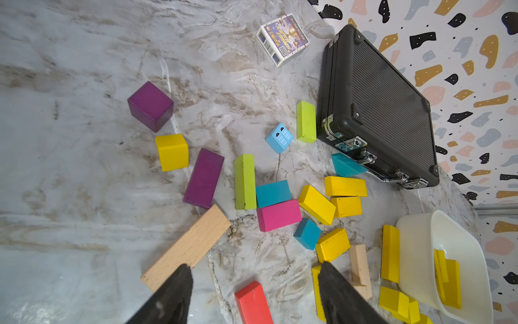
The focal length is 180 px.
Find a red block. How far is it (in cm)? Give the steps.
Location: (252, 303)
Opposite edges: (238, 310), (266, 301)
Size in pixels = √((266 − 238)² + (310 − 301)²) = 29 px
True size ≈ 3.2 cm
Depth = focal length × true size / size in pixels = 180 × 3.2 / 29 = 19.9 cm
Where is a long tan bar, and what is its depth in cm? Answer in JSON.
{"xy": [190, 246], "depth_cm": 18.1}
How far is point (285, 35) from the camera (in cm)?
30.4
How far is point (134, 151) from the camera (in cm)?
18.7
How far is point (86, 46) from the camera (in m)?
0.186
